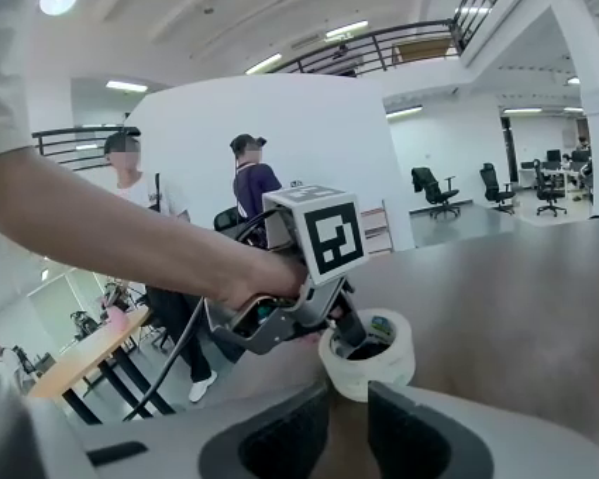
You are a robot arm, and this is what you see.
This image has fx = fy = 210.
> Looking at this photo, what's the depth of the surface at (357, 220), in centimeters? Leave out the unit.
18
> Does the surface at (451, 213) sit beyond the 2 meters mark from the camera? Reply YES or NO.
YES.
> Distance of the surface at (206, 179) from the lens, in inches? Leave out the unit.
119
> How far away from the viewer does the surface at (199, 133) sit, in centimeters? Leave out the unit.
287
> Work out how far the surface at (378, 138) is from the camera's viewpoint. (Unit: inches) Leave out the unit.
87
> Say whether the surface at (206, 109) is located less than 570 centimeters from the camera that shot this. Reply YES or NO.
YES.
